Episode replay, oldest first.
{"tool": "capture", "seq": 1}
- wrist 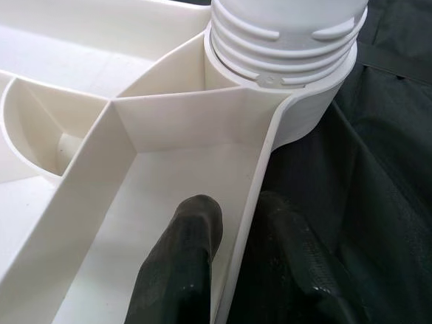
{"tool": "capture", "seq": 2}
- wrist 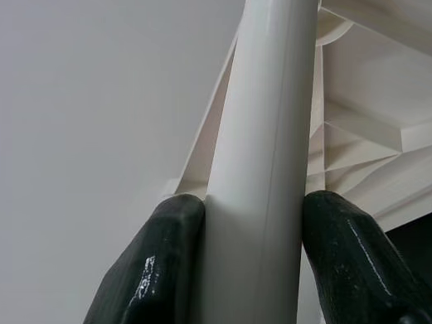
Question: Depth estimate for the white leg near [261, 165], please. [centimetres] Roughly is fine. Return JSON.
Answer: {"answer_cm": 9}

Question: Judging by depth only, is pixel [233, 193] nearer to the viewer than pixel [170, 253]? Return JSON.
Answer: {"answer": false}

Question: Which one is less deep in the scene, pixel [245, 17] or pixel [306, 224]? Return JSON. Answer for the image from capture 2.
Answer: {"answer": "pixel [306, 224]"}

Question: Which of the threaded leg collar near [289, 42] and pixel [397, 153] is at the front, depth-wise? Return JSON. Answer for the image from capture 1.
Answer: {"answer": "threaded leg collar near [289, 42]"}

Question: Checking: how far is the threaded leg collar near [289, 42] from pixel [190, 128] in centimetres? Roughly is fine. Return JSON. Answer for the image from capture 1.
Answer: {"answer_cm": 6}

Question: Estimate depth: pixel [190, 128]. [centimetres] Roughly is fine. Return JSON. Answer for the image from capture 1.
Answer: {"answer_cm": 14}

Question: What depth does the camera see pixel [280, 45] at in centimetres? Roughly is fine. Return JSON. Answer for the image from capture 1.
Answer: {"answer_cm": 10}

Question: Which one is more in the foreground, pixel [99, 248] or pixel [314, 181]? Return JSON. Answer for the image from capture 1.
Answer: {"answer": "pixel [99, 248]"}

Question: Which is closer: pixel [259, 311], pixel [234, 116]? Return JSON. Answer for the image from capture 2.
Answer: {"answer": "pixel [259, 311]"}

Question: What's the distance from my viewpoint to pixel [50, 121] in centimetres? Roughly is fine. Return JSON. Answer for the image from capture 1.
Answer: {"answer_cm": 15}

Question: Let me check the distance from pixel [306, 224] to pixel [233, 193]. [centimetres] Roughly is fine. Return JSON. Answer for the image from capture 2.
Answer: {"answer_cm": 2}

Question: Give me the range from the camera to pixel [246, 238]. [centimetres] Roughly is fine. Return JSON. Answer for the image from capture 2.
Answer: {"answer_cm": 9}

